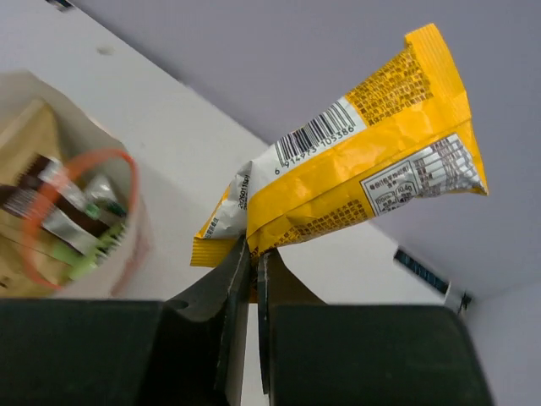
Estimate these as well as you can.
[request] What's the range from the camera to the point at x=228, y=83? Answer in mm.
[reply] about 629mm
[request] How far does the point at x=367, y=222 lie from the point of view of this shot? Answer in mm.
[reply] about 624mm
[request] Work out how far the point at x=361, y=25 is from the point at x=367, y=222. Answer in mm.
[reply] about 339mm
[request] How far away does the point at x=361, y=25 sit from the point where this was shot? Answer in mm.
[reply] about 418mm
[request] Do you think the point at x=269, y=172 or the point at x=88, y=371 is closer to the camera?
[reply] the point at x=88, y=371
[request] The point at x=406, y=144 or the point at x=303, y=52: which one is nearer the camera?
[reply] the point at x=406, y=144
